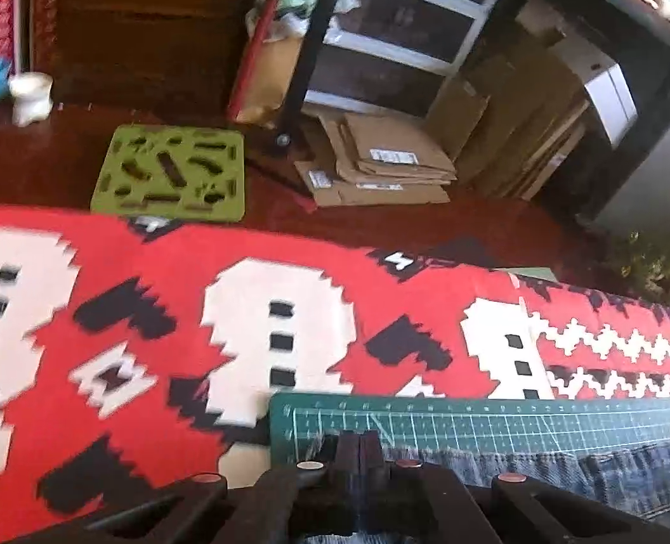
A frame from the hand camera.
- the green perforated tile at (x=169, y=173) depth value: 918 mm
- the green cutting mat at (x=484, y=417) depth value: 204 mm
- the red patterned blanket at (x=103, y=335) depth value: 178 mm
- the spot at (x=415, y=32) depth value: 1249 mm
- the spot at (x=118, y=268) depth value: 202 mm
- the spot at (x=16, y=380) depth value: 152 mm
